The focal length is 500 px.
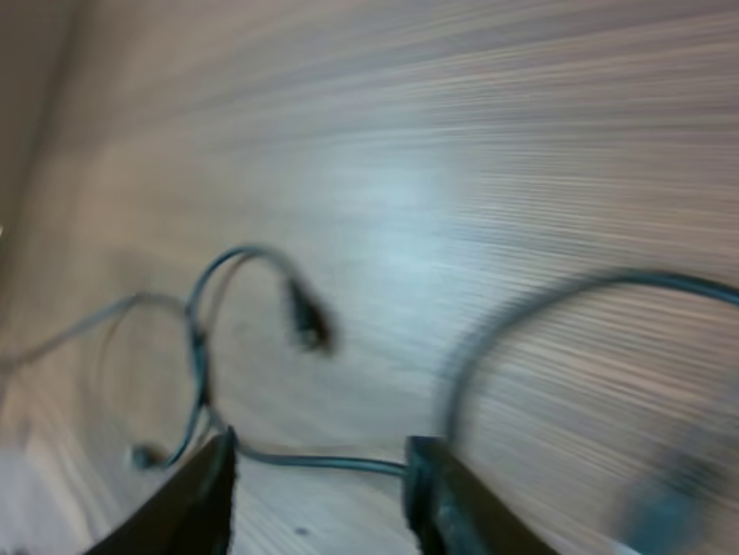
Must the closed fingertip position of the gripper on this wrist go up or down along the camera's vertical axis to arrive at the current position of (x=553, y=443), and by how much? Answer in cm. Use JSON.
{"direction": "down", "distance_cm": 3.3}

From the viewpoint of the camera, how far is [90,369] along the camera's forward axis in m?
0.48

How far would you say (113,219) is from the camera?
520 millimetres

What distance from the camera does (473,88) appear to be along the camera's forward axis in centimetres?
26.7

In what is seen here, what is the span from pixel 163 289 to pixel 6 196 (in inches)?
21.79

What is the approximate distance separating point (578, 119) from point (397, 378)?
148 mm

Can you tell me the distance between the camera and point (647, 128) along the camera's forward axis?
211 millimetres

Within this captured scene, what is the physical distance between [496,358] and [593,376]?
0.133 feet

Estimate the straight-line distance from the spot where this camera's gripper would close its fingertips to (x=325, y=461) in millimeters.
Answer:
196

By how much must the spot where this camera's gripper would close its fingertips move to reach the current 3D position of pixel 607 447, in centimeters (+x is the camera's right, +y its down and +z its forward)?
(9.8, 3.0, 10.3)

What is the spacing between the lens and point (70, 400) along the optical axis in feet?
1.65

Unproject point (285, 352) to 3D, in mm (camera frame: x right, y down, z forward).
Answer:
(-54, 47, 315)

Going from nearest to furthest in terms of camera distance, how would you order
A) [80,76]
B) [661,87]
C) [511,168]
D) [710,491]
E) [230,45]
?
[710,491] → [661,87] → [511,168] → [230,45] → [80,76]

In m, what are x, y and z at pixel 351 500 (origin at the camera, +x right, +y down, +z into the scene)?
(-0.010, 0.117, 0.262)

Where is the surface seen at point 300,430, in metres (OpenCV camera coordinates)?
(-0.041, 0.091, 0.293)

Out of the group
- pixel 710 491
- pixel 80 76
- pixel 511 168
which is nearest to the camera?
pixel 710 491

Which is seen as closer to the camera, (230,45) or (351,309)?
(351,309)

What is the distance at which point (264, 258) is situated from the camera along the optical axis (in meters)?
0.35

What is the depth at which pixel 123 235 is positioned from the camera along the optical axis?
0.50 m

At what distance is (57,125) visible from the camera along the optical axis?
0.72m

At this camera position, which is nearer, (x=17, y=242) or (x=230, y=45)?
(x=230, y=45)

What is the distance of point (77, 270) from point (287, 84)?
0.36 meters

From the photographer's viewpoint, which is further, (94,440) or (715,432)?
(94,440)

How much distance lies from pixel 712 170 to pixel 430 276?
12.3 centimetres

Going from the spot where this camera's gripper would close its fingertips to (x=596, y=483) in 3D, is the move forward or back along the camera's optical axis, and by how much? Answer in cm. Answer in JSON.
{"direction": "forward", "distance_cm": 10.2}

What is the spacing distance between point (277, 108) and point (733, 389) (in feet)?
1.04

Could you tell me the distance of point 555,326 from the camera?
218mm
